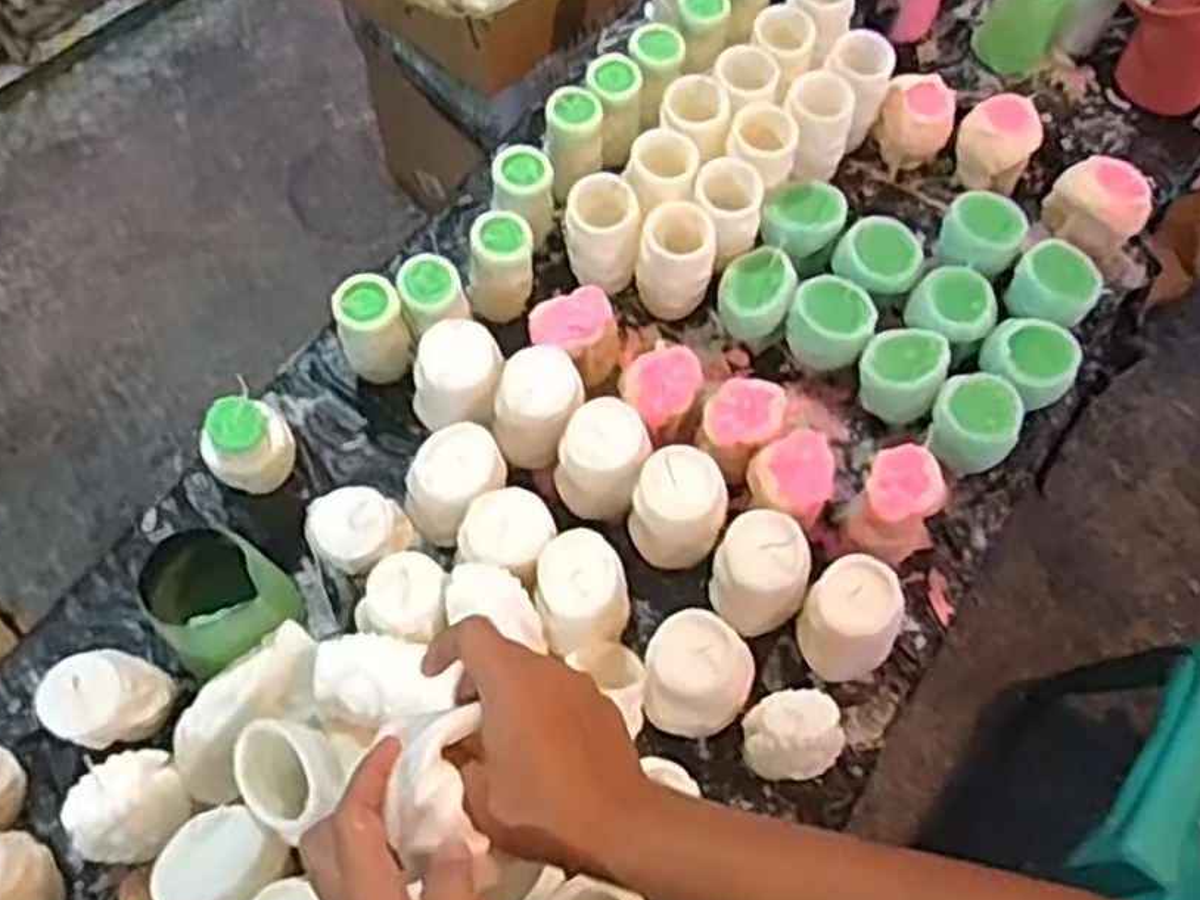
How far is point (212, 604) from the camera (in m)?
0.70
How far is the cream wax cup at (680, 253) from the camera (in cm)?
90.2
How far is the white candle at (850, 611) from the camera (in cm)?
73.7
